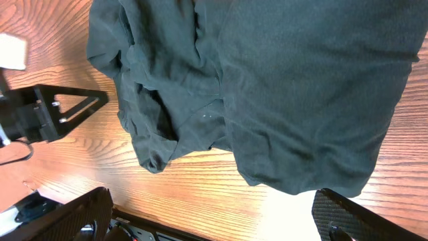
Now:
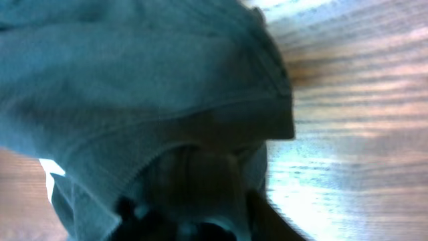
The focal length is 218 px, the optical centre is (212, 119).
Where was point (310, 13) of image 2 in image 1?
out of view
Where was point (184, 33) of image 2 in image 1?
out of view
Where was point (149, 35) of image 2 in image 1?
out of view
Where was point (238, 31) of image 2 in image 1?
out of view
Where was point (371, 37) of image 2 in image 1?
out of view
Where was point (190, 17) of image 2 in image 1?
out of view
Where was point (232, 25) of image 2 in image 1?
out of view
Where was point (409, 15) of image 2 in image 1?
out of view
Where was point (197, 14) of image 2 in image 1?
out of view
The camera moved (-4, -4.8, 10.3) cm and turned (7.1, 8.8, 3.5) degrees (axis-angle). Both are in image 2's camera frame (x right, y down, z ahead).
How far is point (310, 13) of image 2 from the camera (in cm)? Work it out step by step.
Match in image 1: out of view, so can't triangulate
Depth by eye ≈ 11.7 cm
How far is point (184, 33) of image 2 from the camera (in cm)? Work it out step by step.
Match in image 1: out of view, so can't triangulate
Depth by eye ≈ 11.6 cm
